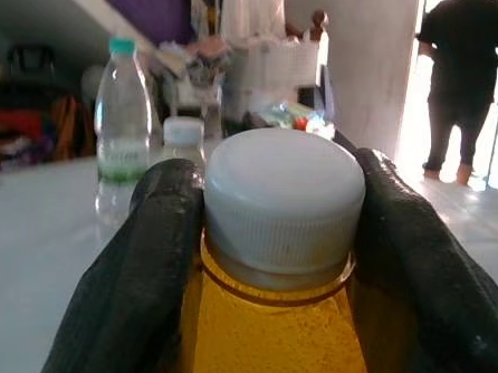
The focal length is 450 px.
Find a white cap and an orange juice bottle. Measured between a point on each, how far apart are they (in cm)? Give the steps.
White cap: pixel (283, 202), depth ≈ 6.9 cm
Orange juice bottle: pixel (268, 359), depth ≈ 8.1 cm
Offset across the image ≈ 2.9 cm
Depth offset = 8.1 - 6.9 = 1.2 cm
Straight-line distance = √(offset across the image² + depth offset²) = √(2.9² + 1.2²) = 3.1 cm
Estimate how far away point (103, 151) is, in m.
0.491
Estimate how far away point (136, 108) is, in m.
0.497
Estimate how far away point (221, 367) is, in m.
0.081
